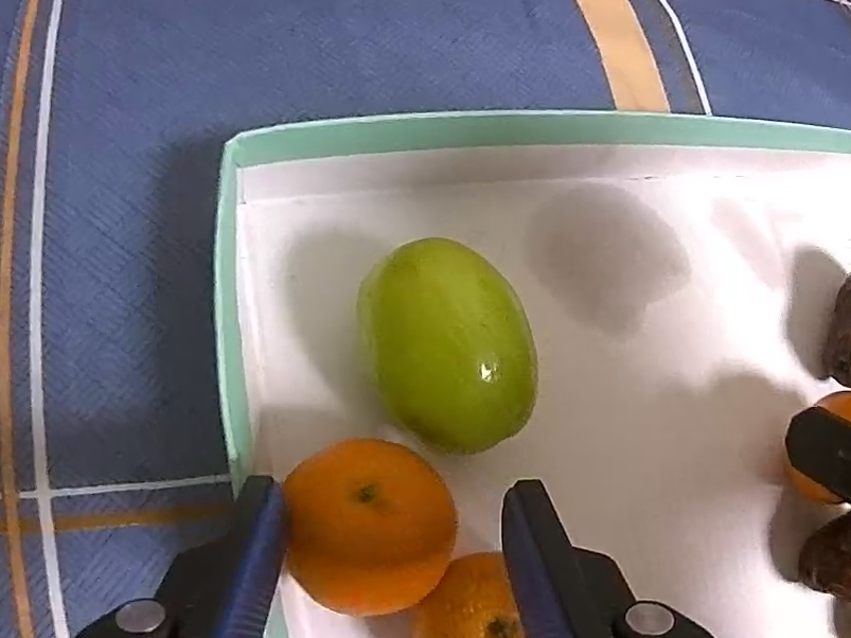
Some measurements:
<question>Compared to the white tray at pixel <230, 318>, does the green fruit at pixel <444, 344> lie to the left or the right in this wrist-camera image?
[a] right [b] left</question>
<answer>[a] right</answer>
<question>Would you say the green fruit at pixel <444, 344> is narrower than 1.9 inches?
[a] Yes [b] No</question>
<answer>[a] Yes</answer>
